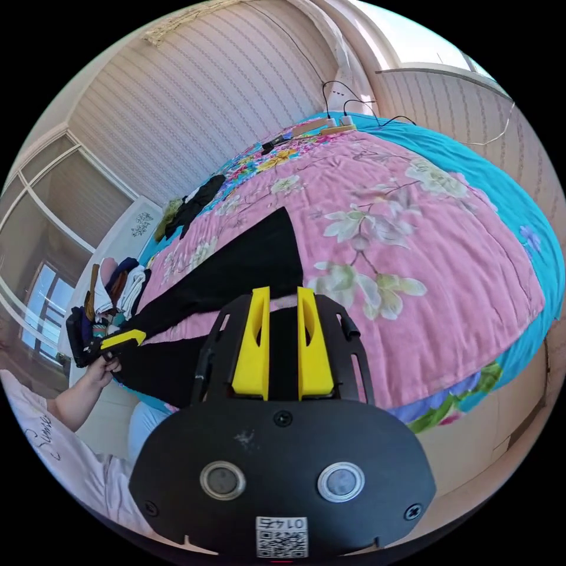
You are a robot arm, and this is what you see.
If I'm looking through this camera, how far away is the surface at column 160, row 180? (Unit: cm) 123.5 centimeters from the camera.
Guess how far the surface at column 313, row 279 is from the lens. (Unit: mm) Maybe 227 millimeters.
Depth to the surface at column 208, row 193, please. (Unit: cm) That's 79.0 centimeters.
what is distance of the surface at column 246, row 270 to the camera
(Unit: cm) Approximately 30.2 centimeters.
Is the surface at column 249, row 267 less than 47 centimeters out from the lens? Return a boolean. True
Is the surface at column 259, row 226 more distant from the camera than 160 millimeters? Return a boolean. True
